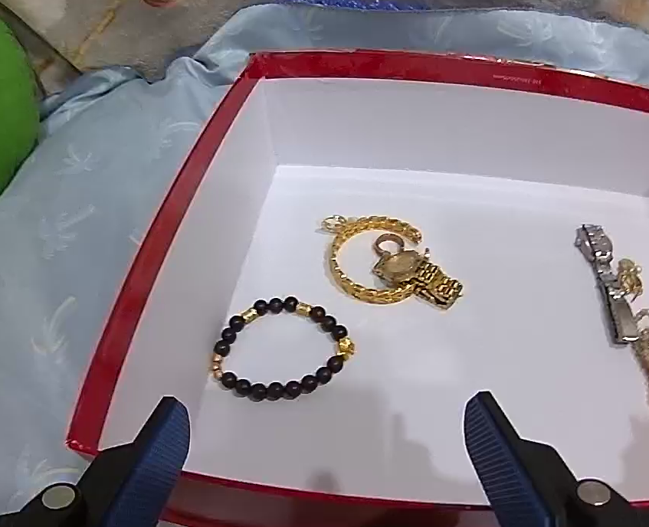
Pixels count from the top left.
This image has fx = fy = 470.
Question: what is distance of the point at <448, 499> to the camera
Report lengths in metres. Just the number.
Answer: 0.182

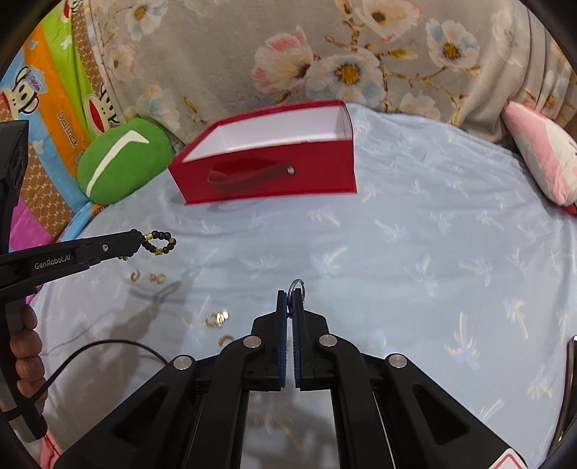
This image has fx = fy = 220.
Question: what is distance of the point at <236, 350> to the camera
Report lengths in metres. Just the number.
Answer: 0.073

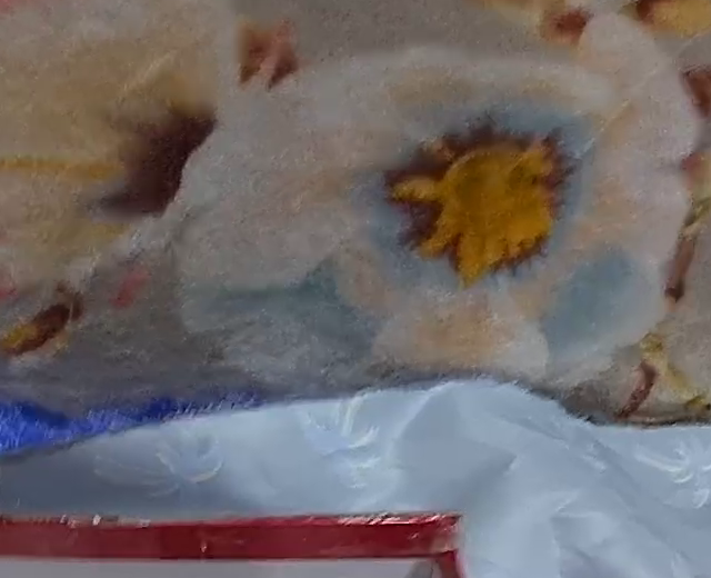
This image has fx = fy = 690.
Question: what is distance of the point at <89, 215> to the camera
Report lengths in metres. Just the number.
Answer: 0.252

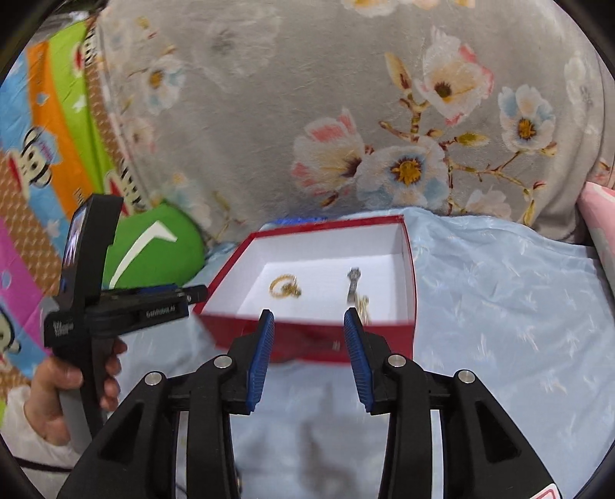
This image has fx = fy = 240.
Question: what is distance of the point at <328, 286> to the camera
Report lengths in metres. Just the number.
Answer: 0.448

